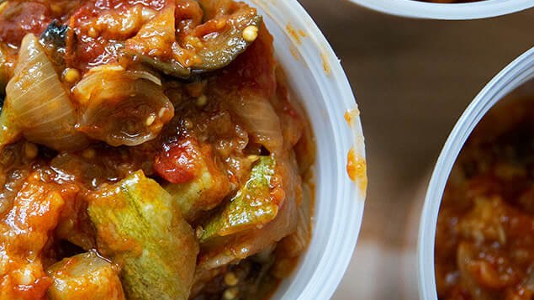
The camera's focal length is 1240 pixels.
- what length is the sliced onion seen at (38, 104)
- I'd put the sliced onion seen at (38, 104) at 0.026 m.
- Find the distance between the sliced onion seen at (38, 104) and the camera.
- It's about 0.276 m away.
